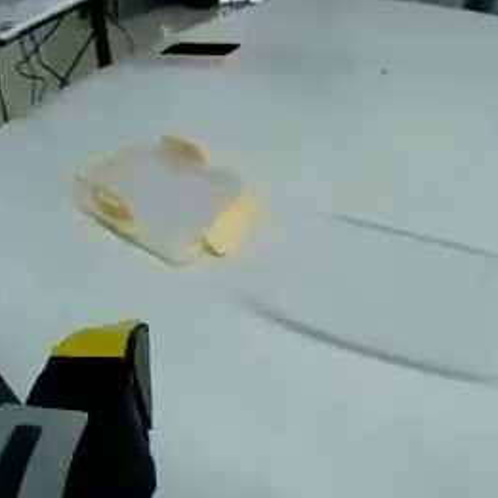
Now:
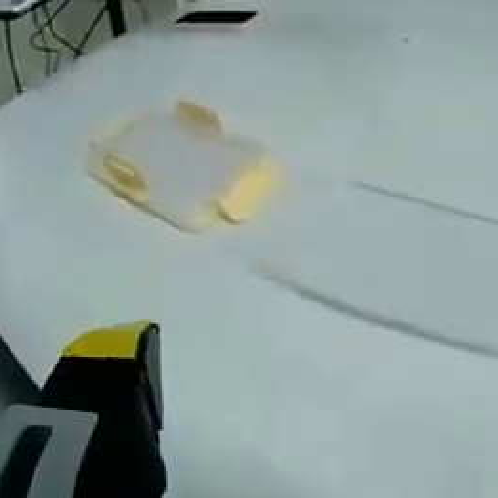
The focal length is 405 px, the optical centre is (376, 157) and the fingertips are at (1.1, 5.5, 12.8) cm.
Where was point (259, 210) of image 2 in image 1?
[241, 244]
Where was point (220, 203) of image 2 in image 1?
[205, 236]
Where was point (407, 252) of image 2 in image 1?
[387, 283]
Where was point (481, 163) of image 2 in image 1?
[460, 192]
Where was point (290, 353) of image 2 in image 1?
[276, 384]
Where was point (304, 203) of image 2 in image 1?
[285, 236]
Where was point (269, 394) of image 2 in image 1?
[258, 423]
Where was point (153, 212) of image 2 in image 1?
[139, 245]
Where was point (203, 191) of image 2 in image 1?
[188, 225]
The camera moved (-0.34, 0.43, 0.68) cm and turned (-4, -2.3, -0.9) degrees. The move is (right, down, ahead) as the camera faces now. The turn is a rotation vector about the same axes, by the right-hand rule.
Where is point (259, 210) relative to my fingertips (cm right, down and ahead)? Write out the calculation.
In image 1: (241, 244)
Lens distortion: small
With the camera's turn undone = (241, 244) rotated by (4, 2.3, 0.9) degrees = (259, 212)
Parallax in y = 212 - 210 = 2 px, too small to triangulate
Depth by eye ≈ 29.3 cm
Right of the camera ≈ -8.8 cm
Down from the camera ≈ 4.0 cm
From the fingertips = (right, down, depth) - fingertips = (-8.8, 4.0, 29.3) - (1.1, 5.5, 12.8) = (-9.9, -1.5, 16.5) cm
Is that point where the fingertips would close? no
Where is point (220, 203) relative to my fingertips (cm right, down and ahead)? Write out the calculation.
In image 1: (205, 236)
Lens distortion: too large to triangulate
Depth by eye ≈ 28.7 cm
Right of the camera ≈ -11.8 cm
Down from the camera ≈ 3.4 cm
From the fingertips = (right, down, depth) - fingertips = (-11.8, 3.4, 28.7) - (1.1, 5.5, 12.8) = (-12.9, -2.1, 15.9) cm
Is that point where the fingertips would close? no
